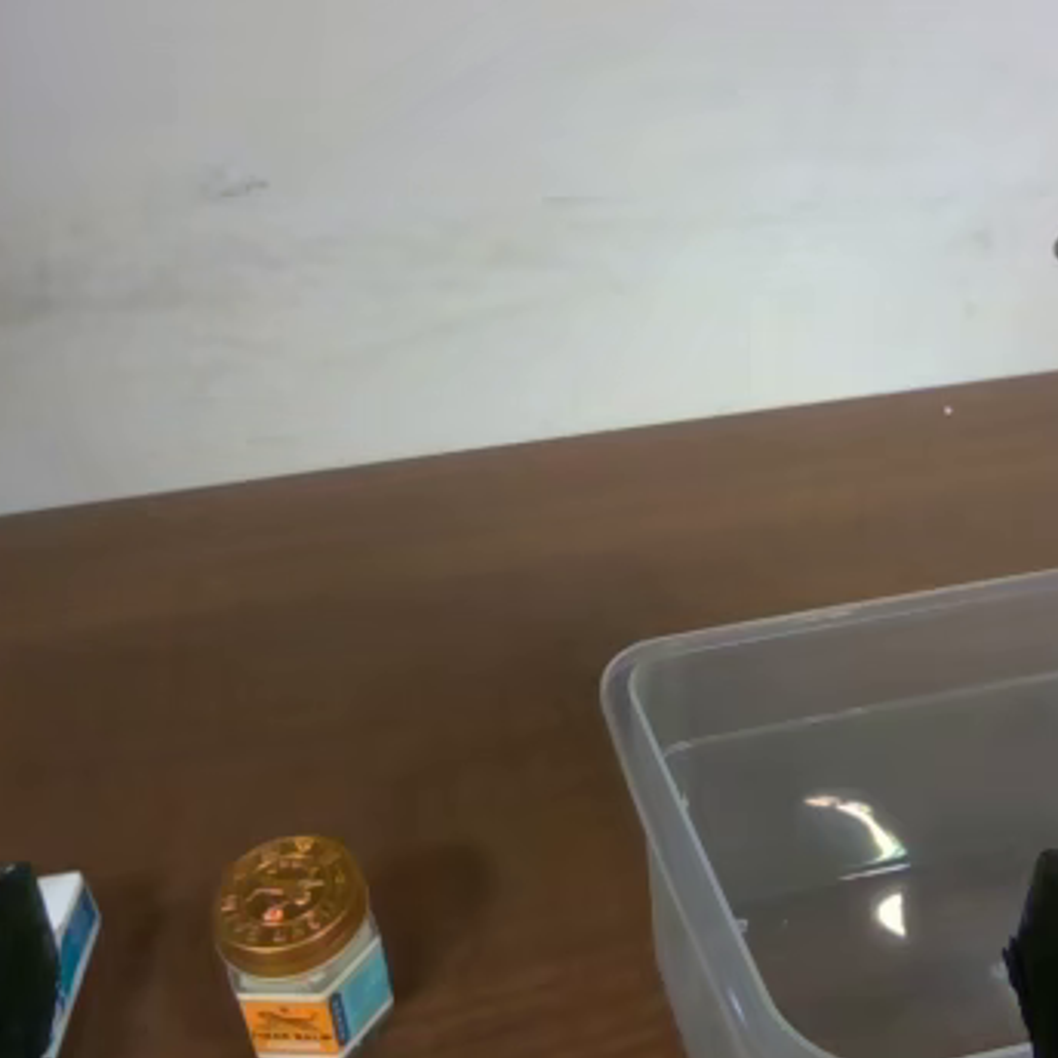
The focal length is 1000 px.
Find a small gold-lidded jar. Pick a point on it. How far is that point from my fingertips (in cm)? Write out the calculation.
Where the fingertips would meet: at (534, 910), depth ≈ 9.5 cm
Small gold-lidded jar: at (299, 942), depth ≈ 24.6 cm
Ahead = object depth - fingertip depth = 24.6 - 9.5 = 15.1 cm
Right of the fingertips ≈ -6.0 cm
Down from the fingertips ≈ 6.2 cm
Total distance = √(ahead² + right² + down²) = √(15.1² + (-6.0)² + 6.2²) = 17.4 cm
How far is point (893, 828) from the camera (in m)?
0.30
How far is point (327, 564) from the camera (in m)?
0.51
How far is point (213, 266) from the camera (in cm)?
55.3
